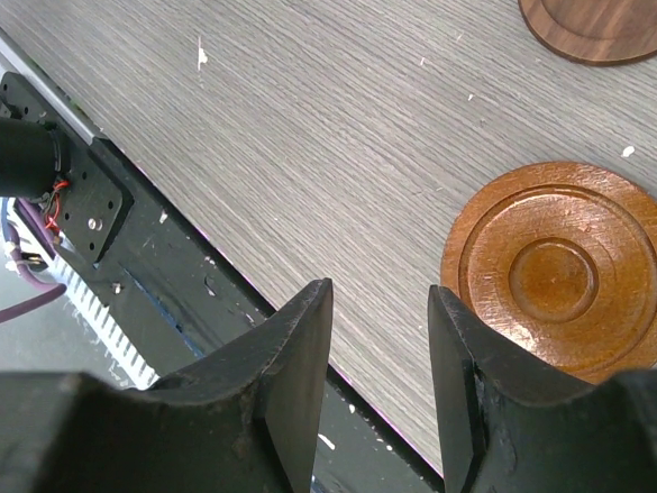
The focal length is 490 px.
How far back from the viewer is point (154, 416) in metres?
0.046

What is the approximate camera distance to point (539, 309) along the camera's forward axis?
0.221 metres

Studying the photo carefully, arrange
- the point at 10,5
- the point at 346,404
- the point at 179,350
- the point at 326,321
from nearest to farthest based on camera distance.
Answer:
the point at 326,321 → the point at 346,404 → the point at 179,350 → the point at 10,5

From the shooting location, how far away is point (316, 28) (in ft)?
0.961

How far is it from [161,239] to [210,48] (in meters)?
0.141

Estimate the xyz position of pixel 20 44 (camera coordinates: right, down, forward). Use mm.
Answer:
(-277, -184, 470)

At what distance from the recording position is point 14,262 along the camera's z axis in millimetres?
469

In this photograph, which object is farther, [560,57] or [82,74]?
[82,74]

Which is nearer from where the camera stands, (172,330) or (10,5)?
(172,330)

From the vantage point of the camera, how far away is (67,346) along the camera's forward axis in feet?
1.458

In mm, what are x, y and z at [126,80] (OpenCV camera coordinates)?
(-154, -129, 391)

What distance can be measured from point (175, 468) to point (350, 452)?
10.31 inches

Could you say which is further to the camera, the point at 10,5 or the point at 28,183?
the point at 10,5

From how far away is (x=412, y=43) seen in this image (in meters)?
0.259

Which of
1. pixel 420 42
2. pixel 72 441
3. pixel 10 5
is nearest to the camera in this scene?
pixel 72 441

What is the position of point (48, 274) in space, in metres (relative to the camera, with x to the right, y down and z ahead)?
(-0.243, 0.024, 0.456)

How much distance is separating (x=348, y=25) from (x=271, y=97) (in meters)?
0.067

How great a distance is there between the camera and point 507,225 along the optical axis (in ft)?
0.740

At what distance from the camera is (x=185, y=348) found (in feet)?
1.179

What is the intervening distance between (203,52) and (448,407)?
32.0cm

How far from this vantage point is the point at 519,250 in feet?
0.735

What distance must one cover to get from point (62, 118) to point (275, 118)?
0.743 ft

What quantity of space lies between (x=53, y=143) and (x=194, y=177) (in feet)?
0.455
